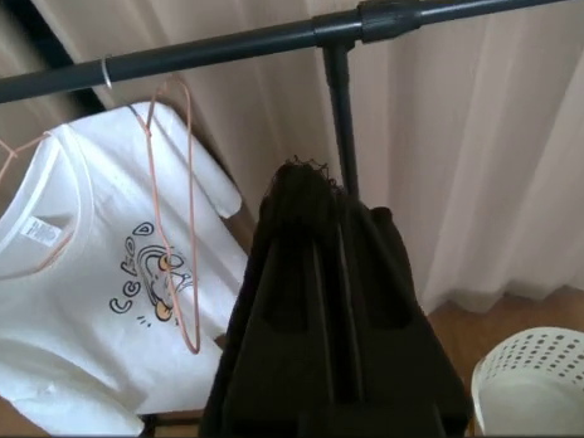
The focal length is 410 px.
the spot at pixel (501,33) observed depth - 58.1 centimeters
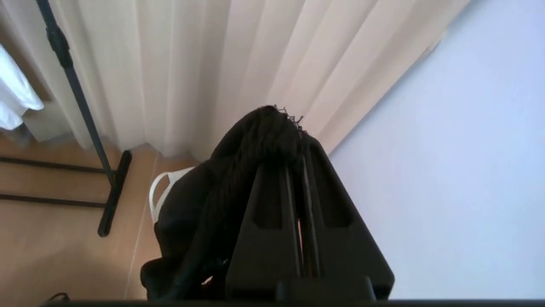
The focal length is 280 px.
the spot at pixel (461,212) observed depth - 70.8 centimeters
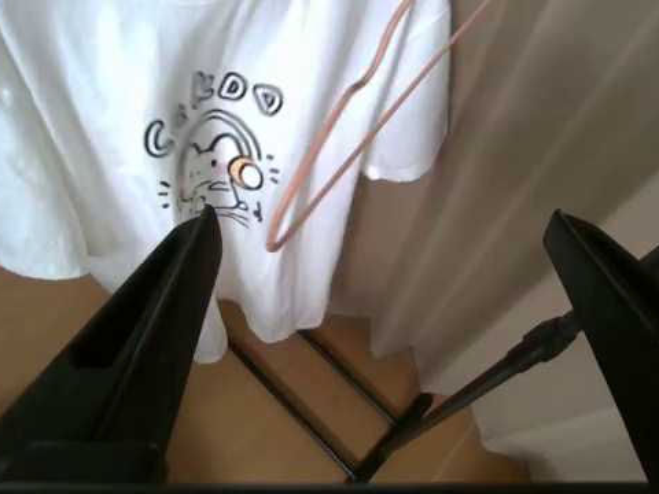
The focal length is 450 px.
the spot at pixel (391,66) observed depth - 50.0 centimeters
